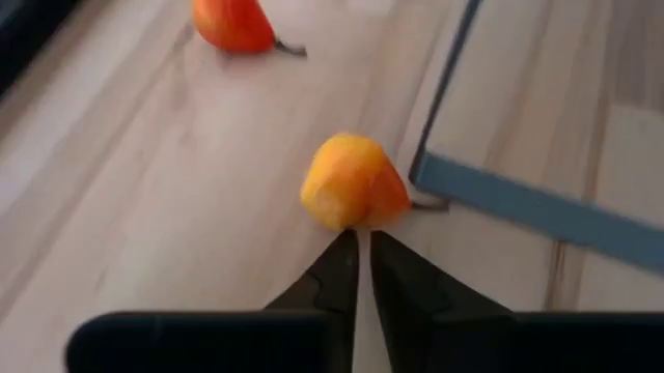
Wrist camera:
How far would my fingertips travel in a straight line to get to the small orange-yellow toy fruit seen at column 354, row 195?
1.9 centimetres
